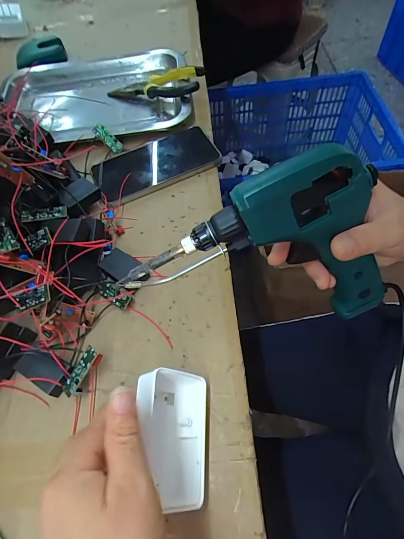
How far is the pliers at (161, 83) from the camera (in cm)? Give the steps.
Edges: (108, 96), (205, 72)
Actual span across the view ≈ 15.4 cm
Apparent span = √((205 - 108)² + (96 - 72)²) = 100 px
Focal length ≈ 310 px
Depth = focal length × actual span / apparent span = 310 × 15.4 / 100 = 47.7 cm
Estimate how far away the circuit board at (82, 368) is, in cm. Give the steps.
Edges: (93, 348), (66, 395)
Actual span across the view ≈ 4.7 cm
Apparent span = √((93 - 66)² + (395 - 348)²) = 54 px
Depth = focal length × actual span / apparent span = 310 × 4.7 / 54 = 27.0 cm
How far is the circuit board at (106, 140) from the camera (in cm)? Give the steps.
Edges: (94, 127), (122, 151)
Actual span across the view ≈ 5.0 cm
Apparent span = √((122 - 94)² + (151 - 127)²) = 37 px
Depth = focal length × actual span / apparent span = 310 × 5.0 / 37 = 41.9 cm
